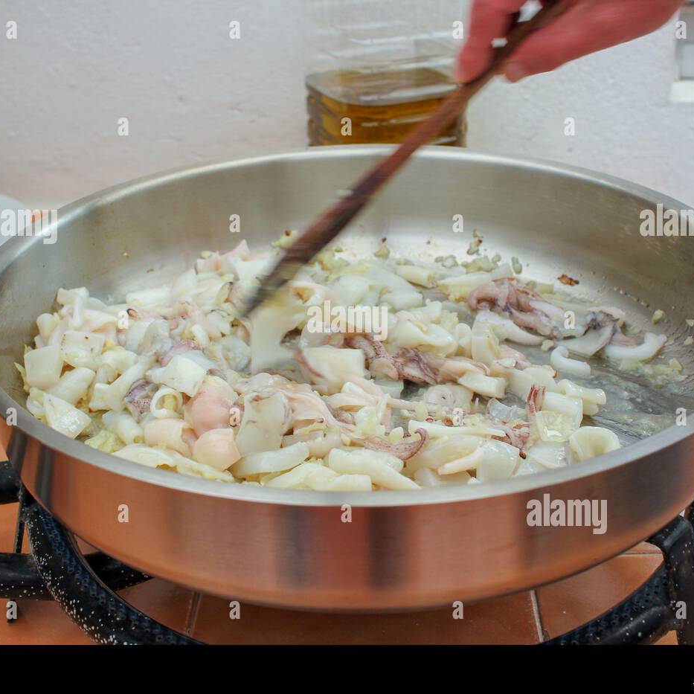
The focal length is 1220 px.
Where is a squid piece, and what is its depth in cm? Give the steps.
Location: (372, 467)
Edges: (328, 454), (420, 486)
Size in pixels = sqrt((420 - 328)**2 + (486 - 454)**2) = 97 px
Physical size ~ 5.3 cm
Distance from the camera = focal length * physical size / size in pixels = 1220 * 5.3 / 97 = 66.7 cm
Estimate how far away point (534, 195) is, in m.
0.880
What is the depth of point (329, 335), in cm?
79.7
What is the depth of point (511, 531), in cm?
57.6
